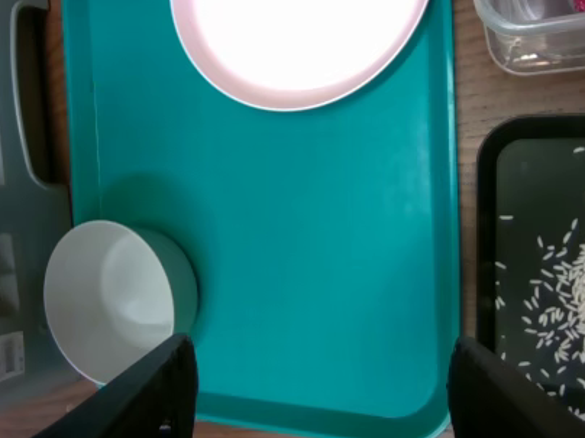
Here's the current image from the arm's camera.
Input: Which way must you shift to be aligned with the teal tray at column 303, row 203: left or right?
A) left
B) right
Output: A
Input: The teal tray is how far from the camera?
A) 579mm
B) 328mm
C) 186mm
D) 105mm
Output: B
